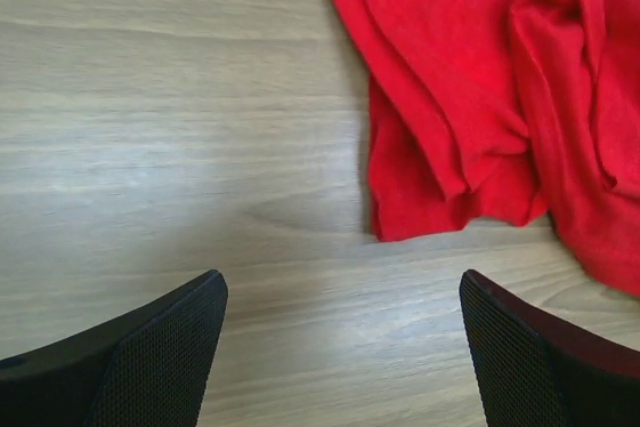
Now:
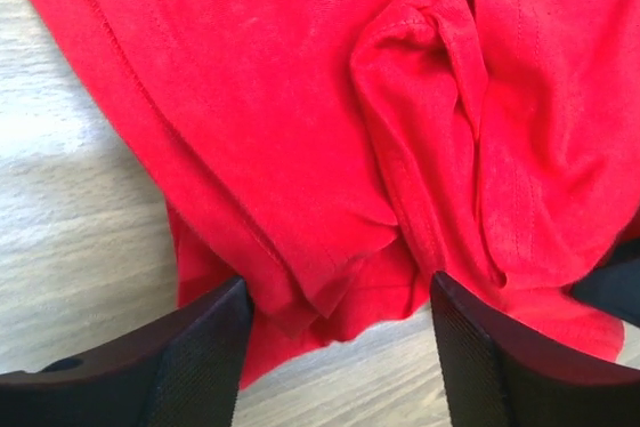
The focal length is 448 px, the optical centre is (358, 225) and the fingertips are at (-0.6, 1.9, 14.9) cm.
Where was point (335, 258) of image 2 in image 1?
[485, 140]
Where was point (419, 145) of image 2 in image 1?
[552, 75]
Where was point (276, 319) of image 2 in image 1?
[438, 178]
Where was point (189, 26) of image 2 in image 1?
out of view
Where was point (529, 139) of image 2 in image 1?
[639, 83]
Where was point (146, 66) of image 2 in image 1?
[374, 2]
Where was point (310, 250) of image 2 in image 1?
[470, 129]
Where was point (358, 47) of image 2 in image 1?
out of view
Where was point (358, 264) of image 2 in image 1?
[496, 161]
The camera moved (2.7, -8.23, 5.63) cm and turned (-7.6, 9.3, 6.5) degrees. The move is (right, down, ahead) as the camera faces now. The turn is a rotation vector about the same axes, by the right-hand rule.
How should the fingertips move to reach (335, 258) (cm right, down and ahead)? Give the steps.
In image 1: (485, 140)
Lens distortion: small
Without the rotation = (485, 140) rotated by (7.6, -9.3, -6.5) degrees = (399, 70)
Parallax in y = 70 - 258 = -188 px
Pixels from centre = 70 - 225 = -155 px
Depth = (focal length * move down - pixels from centre * move ahead) / parallax = (448 * (-8.23) - (-155) * 5.63) / (-188) = (-3687.04 - (-872.65)) / (-188) = -2814.39 / (-188) = 15.0 cm
Right of the camera = (x - centre x) * depth / focal length = (335 - 358) * 15.0 / 448 = -0.8 cm
Down from the camera = (y - centre y) * depth / focal length = (258 - 225) * 15.0 / 448 = 1.1 cm
Offset = (right, down, depth) - fingertips = (-0.8, 1.1, 15.0) - (-0.6, 1.9, 14.9) = (-0.2, -0.8, 0.1) cm
Would closing now pinch that exact spot? maybe
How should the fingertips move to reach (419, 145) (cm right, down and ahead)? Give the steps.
In image 1: (552, 75)
Lens distortion: small
Without the rotation = (552, 75) rotated by (7.6, -9.3, -6.5) degrees = (458, -2)
Parallax in y = -2 - 145 = -147 px
Pixels from centre = -2 - 225 = -227 px
Depth = (focal length * move down - pixels from centre * move ahead) / parallax = (448 * (-8.23) - (-227) * 5.63) / (-147) = (-3687.04 - (-1278.01)) / (-147) = -2409.03 / (-147) = 16.4 cm
Right of the camera = (x - centre x) * depth / focal length = (419 - 358) * 16.4 / 448 = 2.2 cm
Down from the camera = (y - centre y) * depth / focal length = (145 - 225) * 16.4 / 448 = -2.9 cm
Offset = (right, down, depth) - fingertips = (2.2, -2.9, 16.4) - (-0.6, 1.9, 14.9) = (2.8, -4.8, 1.5) cm
Would closing now pinch that exact spot? no
